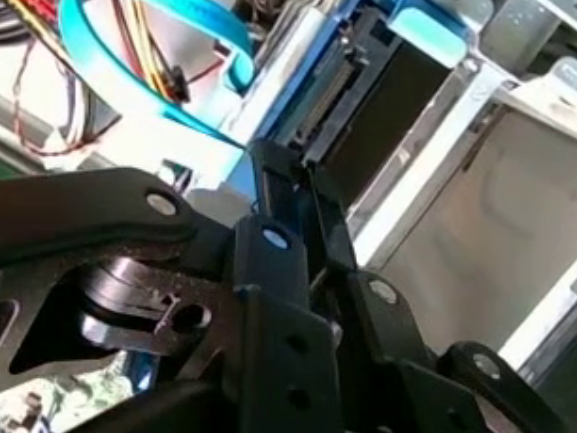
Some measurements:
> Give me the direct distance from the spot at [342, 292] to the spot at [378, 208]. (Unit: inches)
About 2.2 inches, straight-line.
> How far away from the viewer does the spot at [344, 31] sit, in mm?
Somewhere near 169 millimetres.
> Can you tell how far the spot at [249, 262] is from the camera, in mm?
That's 111 millimetres.
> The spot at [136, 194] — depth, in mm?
Depth: 111 millimetres.
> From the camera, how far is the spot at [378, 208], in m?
Its depth is about 0.177 metres.
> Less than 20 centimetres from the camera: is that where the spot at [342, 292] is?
yes
